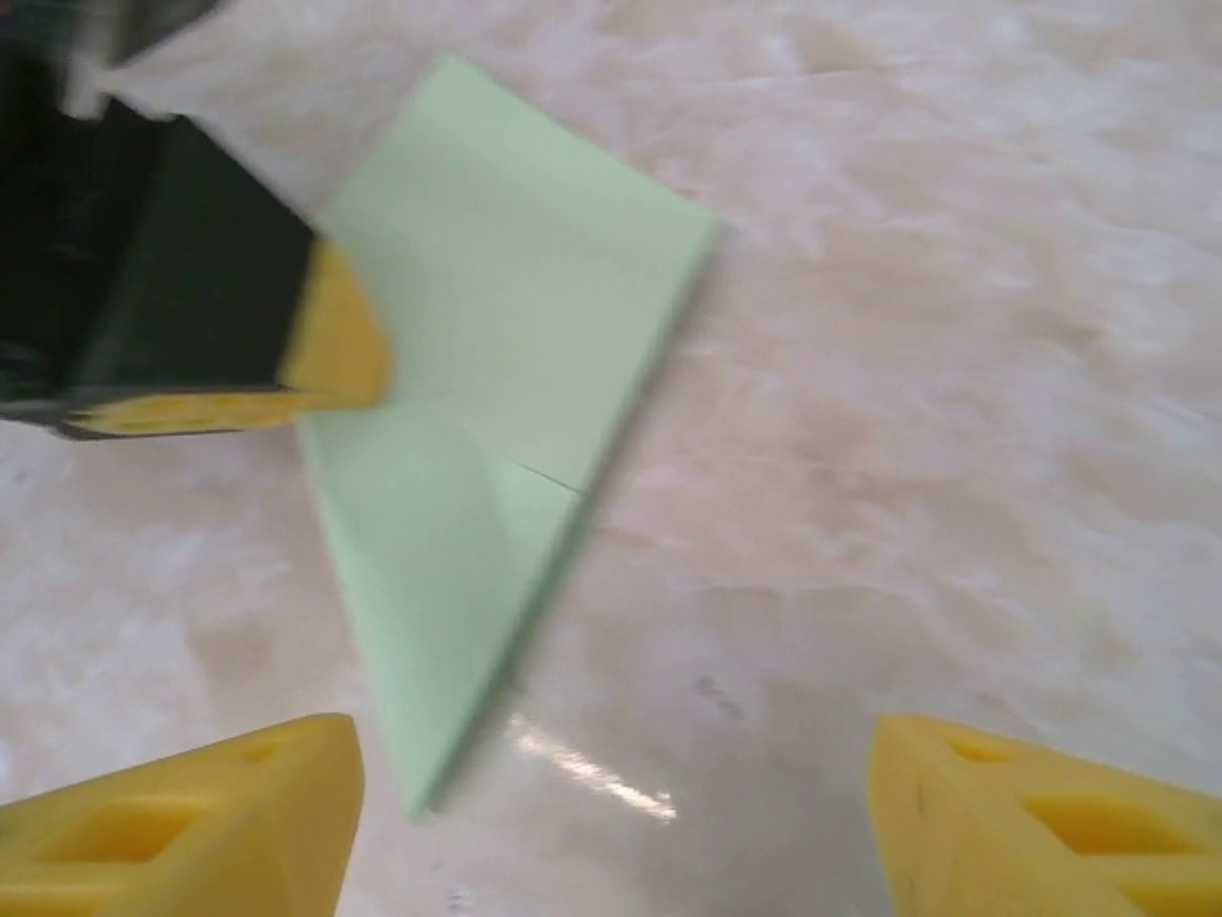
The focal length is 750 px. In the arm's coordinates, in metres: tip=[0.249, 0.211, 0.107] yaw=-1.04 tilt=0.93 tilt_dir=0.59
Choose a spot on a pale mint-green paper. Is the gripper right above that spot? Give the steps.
Pale mint-green paper: pixel (510, 354)
Going straight down, the gripper lands at: (645, 801)
Error right in the image ≈ -0.034 m
Error up in the image ≈ 0.114 m
Image right, in the arm's axes = (cos(yaw), sin(yaw)) = (cos(-1.04), sin(-1.04)) = (0.506, -0.862)
Image up, in the arm's axes = (-sin(yaw), cos(yaw)) = (0.862, 0.506)
Move = error right × image right + error up × image up = -0.034 × (0.506, -0.862) + 0.114 × (0.862, 0.506) = (0.081, 0.087) m
Goal = tip + move = (0.249, 0.211) + (0.081, 0.087) = (0.330, 0.298) m
Length of the move = √(0.081² + 0.087²) = 0.119 m
Lined up (within 0.02 m)? 0.119 ≥ 0.02, so no
